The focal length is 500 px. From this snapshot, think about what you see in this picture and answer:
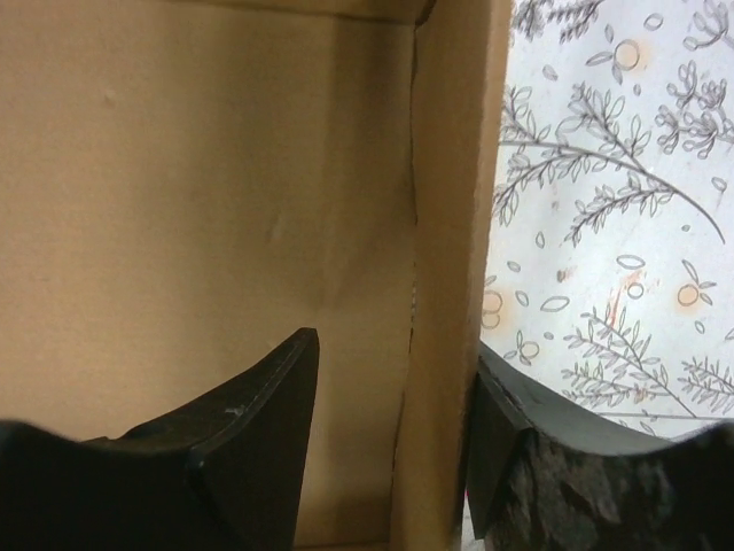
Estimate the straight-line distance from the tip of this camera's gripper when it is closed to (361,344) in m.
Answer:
0.020

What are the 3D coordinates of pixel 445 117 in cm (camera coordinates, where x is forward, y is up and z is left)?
(12.8, 4.1, -2.0)

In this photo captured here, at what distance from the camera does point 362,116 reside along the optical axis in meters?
0.154

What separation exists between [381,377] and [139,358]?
0.078 meters

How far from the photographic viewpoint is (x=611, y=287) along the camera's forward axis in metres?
0.176

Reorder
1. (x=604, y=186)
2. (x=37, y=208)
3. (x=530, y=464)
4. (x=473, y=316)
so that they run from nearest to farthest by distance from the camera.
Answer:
(x=530, y=464)
(x=473, y=316)
(x=37, y=208)
(x=604, y=186)

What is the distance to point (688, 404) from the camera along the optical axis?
0.190m

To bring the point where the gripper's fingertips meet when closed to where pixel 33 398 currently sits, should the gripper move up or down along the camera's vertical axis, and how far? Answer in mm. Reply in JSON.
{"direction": "down", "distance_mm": 18}

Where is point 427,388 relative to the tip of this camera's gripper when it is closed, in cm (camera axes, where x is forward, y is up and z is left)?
(-0.4, -1.3, -1.3)

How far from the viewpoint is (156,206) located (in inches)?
5.93

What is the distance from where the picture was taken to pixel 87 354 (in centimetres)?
15.6

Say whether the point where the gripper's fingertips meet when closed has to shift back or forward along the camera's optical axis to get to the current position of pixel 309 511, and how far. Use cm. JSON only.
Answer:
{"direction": "forward", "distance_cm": 2.7}

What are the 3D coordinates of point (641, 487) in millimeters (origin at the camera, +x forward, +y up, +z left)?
(44, -19, -25)

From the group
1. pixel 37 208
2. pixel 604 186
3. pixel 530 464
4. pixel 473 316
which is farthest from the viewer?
pixel 604 186

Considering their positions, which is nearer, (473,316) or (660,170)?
(473,316)

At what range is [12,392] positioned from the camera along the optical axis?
0.509ft

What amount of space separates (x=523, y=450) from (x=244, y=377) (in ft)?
0.192

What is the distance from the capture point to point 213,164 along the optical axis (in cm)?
15.1

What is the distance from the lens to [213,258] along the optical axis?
15.6 centimetres

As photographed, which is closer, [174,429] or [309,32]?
[174,429]

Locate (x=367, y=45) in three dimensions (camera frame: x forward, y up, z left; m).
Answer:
(0.151, 0.070, 0.000)

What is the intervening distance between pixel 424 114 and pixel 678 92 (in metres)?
0.094

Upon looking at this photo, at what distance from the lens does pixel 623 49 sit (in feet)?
0.528

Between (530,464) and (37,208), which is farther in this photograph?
(37,208)

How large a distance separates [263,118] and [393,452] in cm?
12.0

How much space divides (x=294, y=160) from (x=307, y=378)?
67mm
